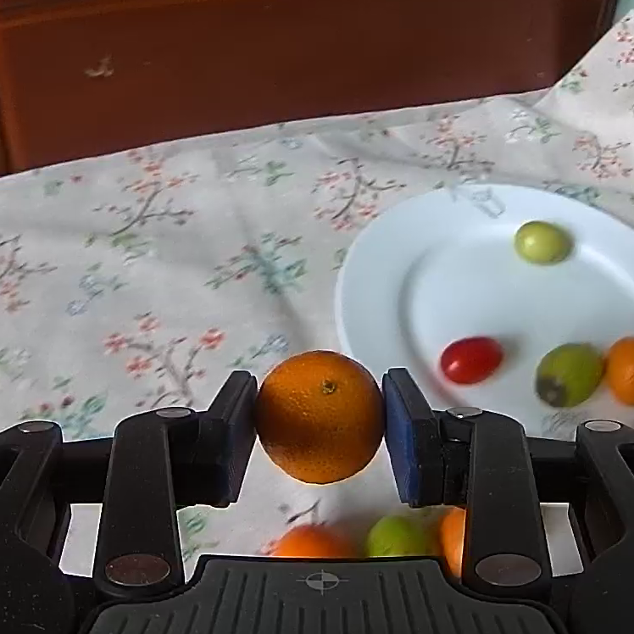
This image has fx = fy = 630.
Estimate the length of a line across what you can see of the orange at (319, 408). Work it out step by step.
Actual size ~ 3.2 cm
Edge pixels: (319, 351), (319, 483)
Size in pixels = 483 - 351 = 132 px
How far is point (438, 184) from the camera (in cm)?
37.3
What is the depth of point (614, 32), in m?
0.402
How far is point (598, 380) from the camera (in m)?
0.252
